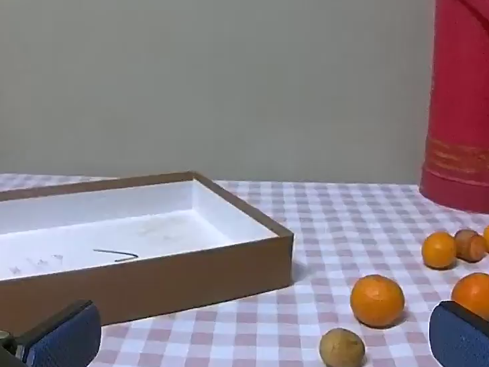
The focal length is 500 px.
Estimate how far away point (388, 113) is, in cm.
71.2
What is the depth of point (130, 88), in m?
0.708
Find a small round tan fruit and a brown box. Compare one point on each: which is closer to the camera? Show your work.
Small round tan fruit: at (339, 348), depth ≈ 28.9 cm
Brown box: at (149, 272), depth ≈ 33.9 cm
Depths: 28.9 < 33.9
Closer to the camera: small round tan fruit
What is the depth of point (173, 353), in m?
0.308
